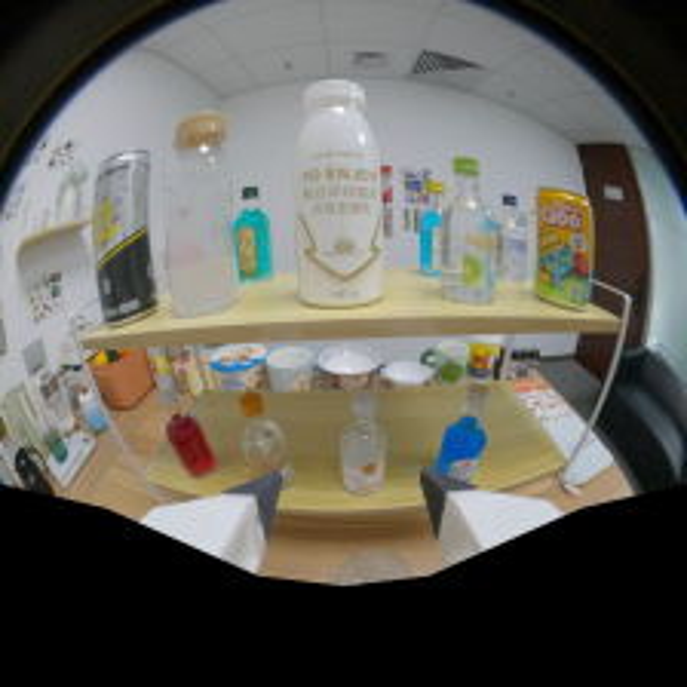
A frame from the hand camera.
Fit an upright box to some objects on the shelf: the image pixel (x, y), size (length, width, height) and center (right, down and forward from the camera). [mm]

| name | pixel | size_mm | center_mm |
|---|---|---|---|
| clear bottle | [363, 446] | [35, 23, 99] | [16, 89, 202] |

